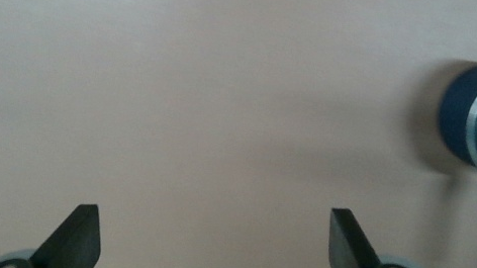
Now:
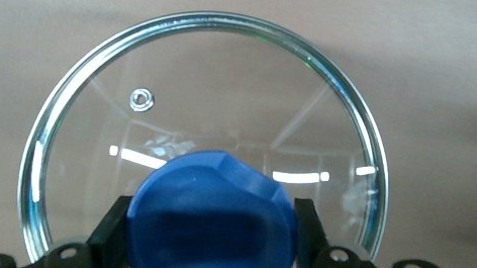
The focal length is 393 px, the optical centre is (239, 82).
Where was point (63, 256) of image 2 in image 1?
on the gripper
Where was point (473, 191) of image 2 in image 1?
[378, 114]
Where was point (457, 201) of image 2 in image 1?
[369, 120]
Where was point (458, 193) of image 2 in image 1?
[369, 115]
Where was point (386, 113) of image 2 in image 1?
[322, 66]
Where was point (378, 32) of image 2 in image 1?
[315, 19]
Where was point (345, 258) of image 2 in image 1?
on the gripper
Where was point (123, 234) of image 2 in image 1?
on the gripper
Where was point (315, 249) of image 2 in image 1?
on the gripper
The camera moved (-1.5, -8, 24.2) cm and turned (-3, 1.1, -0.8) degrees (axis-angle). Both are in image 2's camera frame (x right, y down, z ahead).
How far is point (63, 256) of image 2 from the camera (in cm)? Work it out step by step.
Same point in image 1: it moves with the camera, so can't triangulate
Depth ≈ 11.0 cm
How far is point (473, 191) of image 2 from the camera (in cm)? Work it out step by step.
Same point in image 1: (378, 114)
Lens distortion: small
Without the rotation = (378, 114) rotated by (3, -1.1, 0.8) degrees = (369, 95)
Shift in x = 369 − 473 = -104 px
Pixels from centre = 369 − 239 = 130 px
Depth = (focal length × move right − pixels from centre × move ahead) / shift = (393 × (-1.5) − 130 × 24.2) / (-104) = (-589.5 − 3146) / (-104) = -3735.5 / (-104) = 35.9 cm
